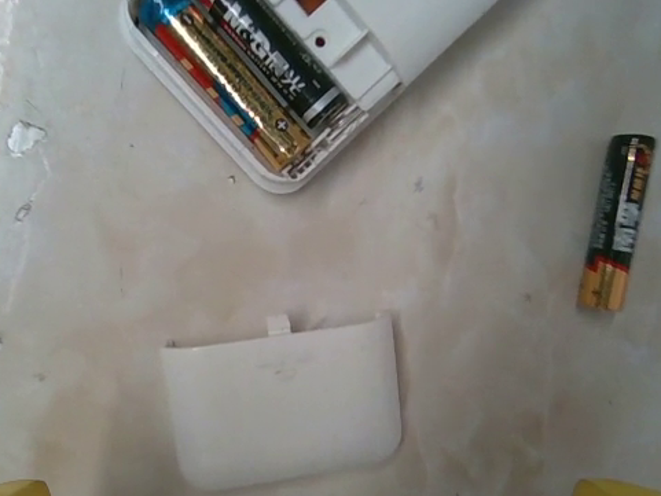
Quick question, how long is the battery at [619, 204]? (in centimeters) Format: JSON
Answer:
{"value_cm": 4.2}
